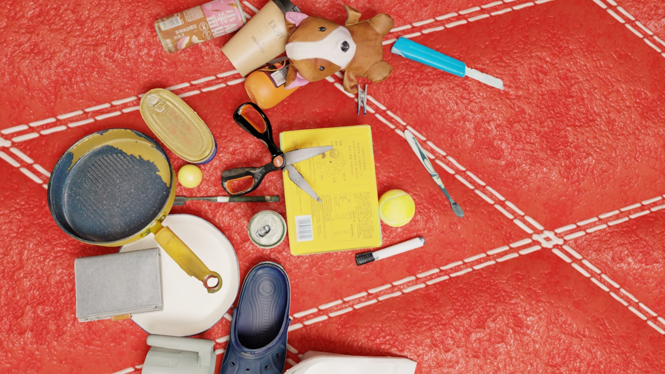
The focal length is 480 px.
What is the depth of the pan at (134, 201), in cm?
74.2
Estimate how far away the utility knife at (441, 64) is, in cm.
88.2
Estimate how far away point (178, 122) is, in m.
0.788
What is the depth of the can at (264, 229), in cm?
77.1
